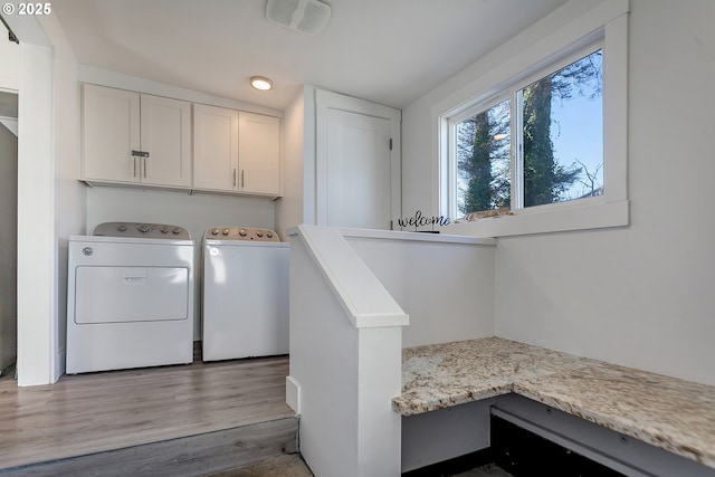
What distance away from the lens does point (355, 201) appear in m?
2.89

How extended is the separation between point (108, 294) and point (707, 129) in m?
3.08

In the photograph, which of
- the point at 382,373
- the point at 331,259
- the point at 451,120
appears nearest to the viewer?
the point at 382,373

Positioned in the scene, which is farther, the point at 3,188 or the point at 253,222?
the point at 253,222

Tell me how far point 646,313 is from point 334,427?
52.2 inches

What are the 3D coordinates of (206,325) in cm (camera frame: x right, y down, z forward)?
(-103, 60, 241)

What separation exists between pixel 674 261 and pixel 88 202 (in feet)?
11.9

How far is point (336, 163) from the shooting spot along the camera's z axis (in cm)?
280

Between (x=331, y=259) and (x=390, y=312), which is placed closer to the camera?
(x=390, y=312)

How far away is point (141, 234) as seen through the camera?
2.82 metres

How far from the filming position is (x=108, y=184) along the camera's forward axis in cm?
275

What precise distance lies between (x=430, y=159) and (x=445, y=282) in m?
1.17

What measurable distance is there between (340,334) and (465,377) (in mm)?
525

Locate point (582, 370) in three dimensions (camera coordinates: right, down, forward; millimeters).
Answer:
(923, 541, 1449)

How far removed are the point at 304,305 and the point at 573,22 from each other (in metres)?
1.91

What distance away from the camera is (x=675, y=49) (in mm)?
1387

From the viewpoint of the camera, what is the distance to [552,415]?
5.24 ft

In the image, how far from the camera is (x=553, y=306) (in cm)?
180

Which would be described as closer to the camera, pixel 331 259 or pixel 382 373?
pixel 382 373

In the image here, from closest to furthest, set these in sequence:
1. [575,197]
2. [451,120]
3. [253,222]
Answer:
[575,197] → [451,120] → [253,222]

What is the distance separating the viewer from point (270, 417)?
150cm

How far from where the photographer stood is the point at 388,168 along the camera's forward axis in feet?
9.97

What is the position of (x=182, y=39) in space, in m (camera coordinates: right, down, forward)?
(-1.07, -1.22, 2.17)
